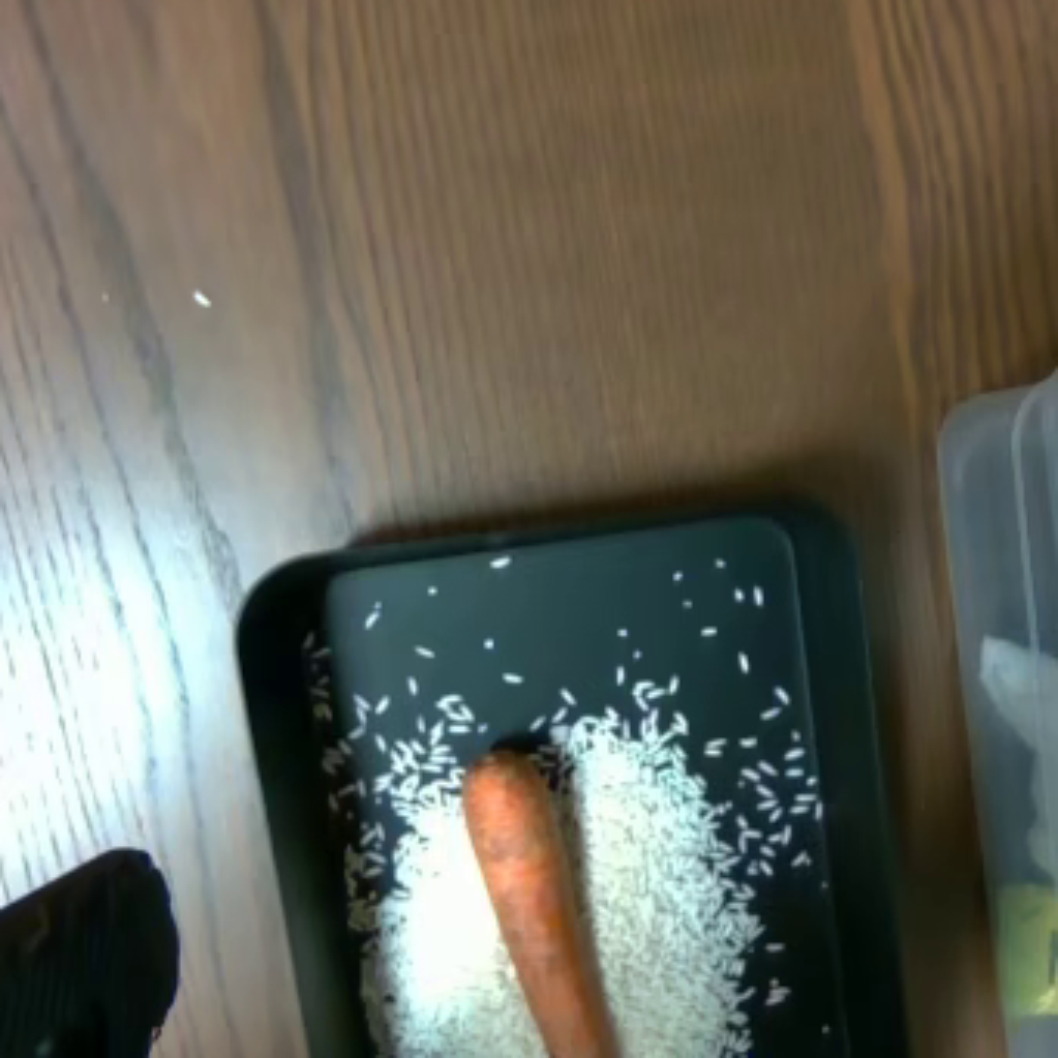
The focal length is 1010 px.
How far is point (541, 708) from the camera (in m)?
0.34
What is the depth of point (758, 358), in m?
0.34
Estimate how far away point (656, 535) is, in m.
0.34
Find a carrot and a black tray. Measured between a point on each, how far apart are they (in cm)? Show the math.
Carrot: pixel (510, 820), depth ≈ 31.8 cm
Black tray: pixel (584, 587), depth ≈ 33.9 cm
Difference in the image plane ≈ 7.6 cm
Depth difference = 33.9 − 31.8 = 2.1 cm
Total distance = √(difference in the image plane² + depth difference²) = √(7.6² + 2.1²) = 7.9 cm
